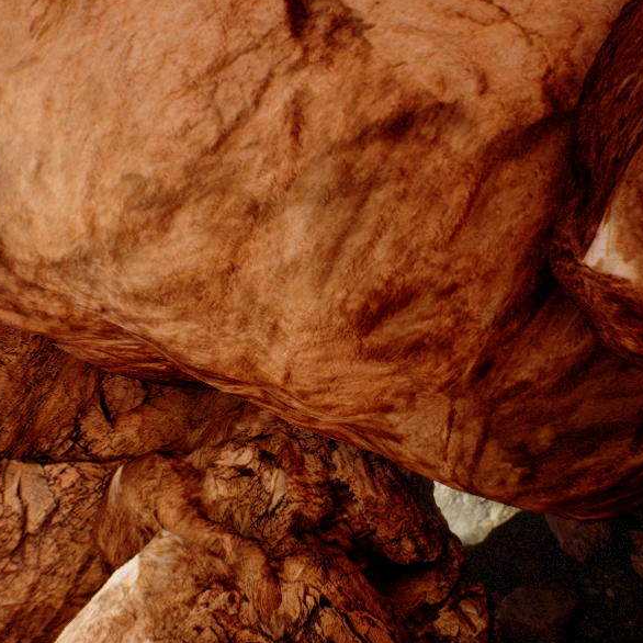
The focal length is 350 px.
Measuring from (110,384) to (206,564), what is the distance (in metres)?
10.8

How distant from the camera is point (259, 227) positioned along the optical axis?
591 cm

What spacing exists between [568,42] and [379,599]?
14.2m

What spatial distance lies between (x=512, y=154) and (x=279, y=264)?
13.1 feet

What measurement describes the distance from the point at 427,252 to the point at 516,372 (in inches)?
128

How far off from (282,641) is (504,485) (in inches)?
272

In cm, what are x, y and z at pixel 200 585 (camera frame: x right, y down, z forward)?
(-327, 713, 933)

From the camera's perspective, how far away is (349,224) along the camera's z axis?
18.4 feet

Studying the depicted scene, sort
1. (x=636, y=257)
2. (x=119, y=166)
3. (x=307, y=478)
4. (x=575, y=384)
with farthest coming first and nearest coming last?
(x=307, y=478)
(x=575, y=384)
(x=119, y=166)
(x=636, y=257)

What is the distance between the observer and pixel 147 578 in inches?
367

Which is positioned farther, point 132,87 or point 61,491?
point 61,491

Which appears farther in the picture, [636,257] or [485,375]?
[485,375]

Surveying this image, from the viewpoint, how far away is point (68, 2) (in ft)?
19.2

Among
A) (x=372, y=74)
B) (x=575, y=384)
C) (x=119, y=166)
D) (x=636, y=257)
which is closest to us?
(x=636, y=257)

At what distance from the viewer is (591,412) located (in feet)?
22.5

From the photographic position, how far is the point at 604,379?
6676 millimetres

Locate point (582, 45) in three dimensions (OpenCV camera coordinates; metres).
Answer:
(4.04, -4.27, 5.54)

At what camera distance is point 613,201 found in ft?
13.6

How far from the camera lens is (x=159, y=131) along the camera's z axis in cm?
557

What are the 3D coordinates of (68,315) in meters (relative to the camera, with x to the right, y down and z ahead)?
(-6.71, -0.15, 9.30)

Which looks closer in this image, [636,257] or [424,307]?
[636,257]

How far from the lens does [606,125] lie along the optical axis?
15.6ft

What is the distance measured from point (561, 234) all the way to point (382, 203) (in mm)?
2889
